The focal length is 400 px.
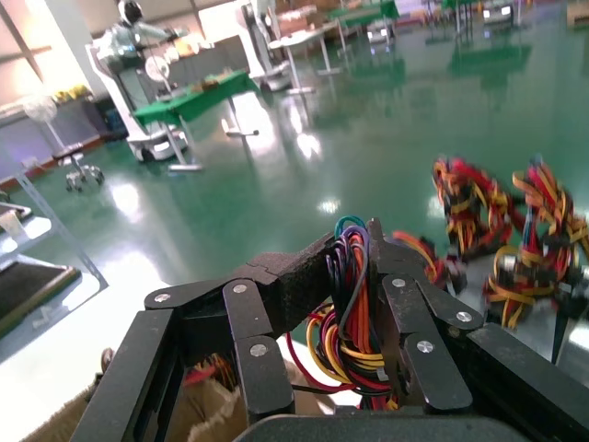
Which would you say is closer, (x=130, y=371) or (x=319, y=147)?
(x=130, y=371)

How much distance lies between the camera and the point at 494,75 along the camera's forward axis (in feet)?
12.28

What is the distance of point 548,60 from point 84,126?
5.37 meters

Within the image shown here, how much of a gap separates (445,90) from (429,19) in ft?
8.26

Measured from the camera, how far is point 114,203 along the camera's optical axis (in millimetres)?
3923

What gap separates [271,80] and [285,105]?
1.15 metres

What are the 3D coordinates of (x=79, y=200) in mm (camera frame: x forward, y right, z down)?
(4246, -2159, -207)

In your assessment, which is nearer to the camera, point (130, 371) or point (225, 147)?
point (130, 371)

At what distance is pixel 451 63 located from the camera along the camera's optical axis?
436.6 centimetres

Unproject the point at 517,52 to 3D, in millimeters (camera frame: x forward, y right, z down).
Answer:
(4031, 2352, -1773)

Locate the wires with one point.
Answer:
(353,304)

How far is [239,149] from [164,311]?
4.05 meters

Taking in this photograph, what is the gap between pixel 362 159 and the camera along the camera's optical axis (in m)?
3.10

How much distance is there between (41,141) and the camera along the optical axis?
16.404 feet

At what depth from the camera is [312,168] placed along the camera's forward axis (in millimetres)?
3217

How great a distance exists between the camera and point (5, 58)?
464.6 cm

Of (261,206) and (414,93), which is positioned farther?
(414,93)

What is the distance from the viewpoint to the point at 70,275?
1946 mm
